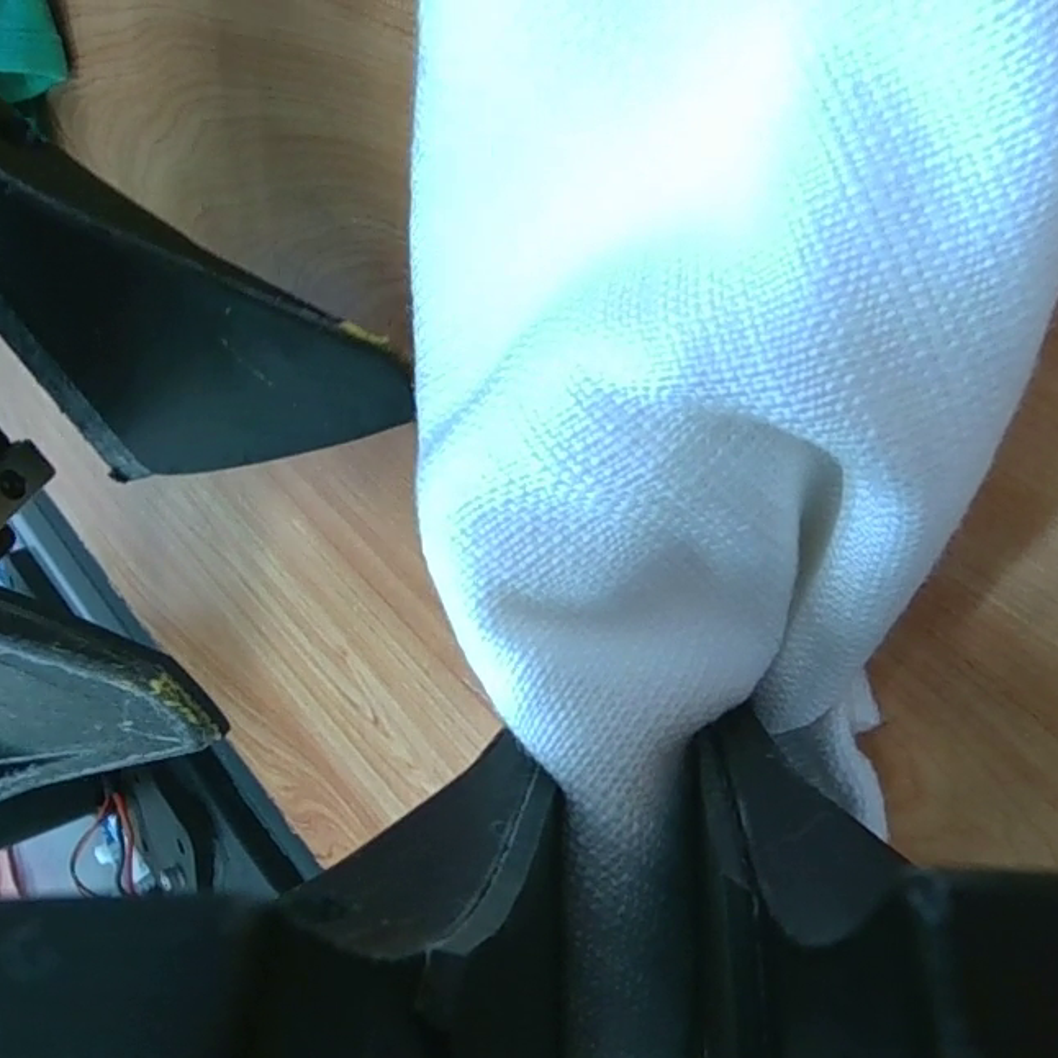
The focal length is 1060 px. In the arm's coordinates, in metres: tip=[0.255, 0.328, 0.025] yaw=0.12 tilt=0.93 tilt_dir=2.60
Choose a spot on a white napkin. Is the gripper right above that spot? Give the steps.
White napkin: at (747, 215)
Where the gripper would land: (699, 676)
Offset right in the picture ≈ 0.033 m
Offset up in the picture ≈ 0.067 m
Picture right, in the arm's axes = (cos(yaw), sin(yaw)) = (cos(0.12), sin(0.12)) = (0.993, 0.120)
Picture up, in the arm's axes = (-sin(yaw), cos(yaw)) = (-0.120, 0.993)
Move = offset right * picture right + offset up * picture up = 0.033 * (0.993, 0.120) + 0.067 * (-0.120, 0.993) = (0.025, 0.070) m
Goal = tip + move = (0.255, 0.328) + (0.025, 0.070) = (0.280, 0.398) m
Distance to move = sqrt(0.025^2 + 0.070^2) = 0.074 m
Lined up (within 0.02 m)? 0.074 >= 0.02, so no
